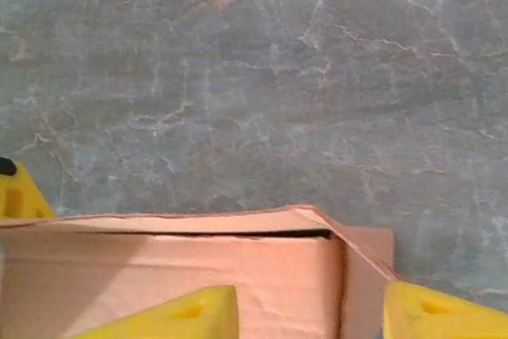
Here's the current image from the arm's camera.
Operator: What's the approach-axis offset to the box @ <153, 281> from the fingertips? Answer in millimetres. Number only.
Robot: 48
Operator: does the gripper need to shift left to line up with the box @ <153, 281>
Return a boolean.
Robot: true
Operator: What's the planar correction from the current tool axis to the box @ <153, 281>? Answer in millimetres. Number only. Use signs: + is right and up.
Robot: (-49, -41)
